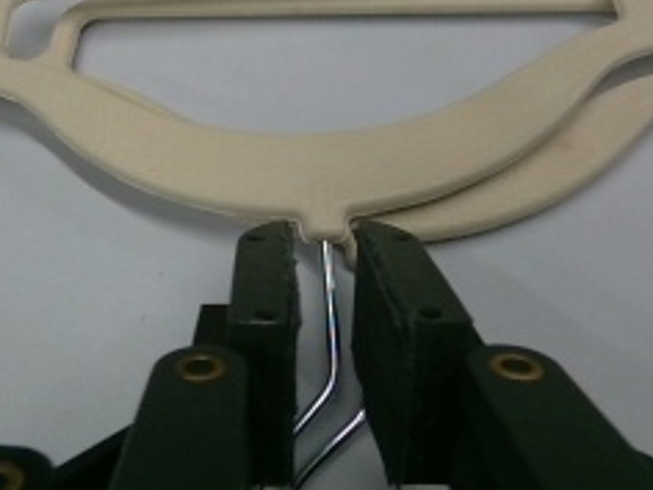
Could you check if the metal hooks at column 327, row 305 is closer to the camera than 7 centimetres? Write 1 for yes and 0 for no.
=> 0
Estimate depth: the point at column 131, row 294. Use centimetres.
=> 11.7 centimetres
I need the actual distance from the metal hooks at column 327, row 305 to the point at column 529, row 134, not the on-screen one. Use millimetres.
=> 60 millimetres
